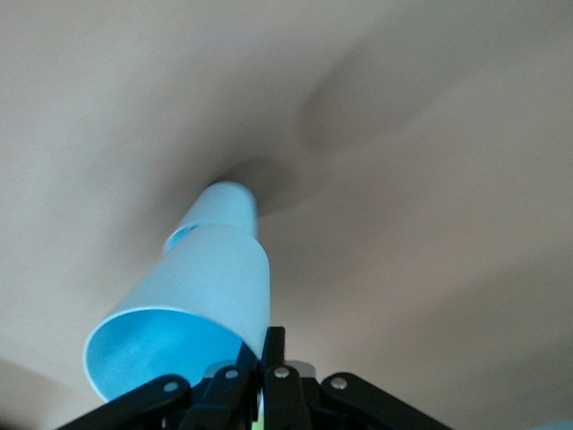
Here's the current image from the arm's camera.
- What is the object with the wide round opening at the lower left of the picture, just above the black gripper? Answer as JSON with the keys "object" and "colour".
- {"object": "cup", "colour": "light blue"}
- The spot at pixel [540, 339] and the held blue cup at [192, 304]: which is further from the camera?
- the spot at pixel [540, 339]
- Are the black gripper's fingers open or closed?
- The gripper's fingers are closed, or very nearly so.
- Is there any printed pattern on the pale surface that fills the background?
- No, the pale surface has no printed pattern, only soft shadows.
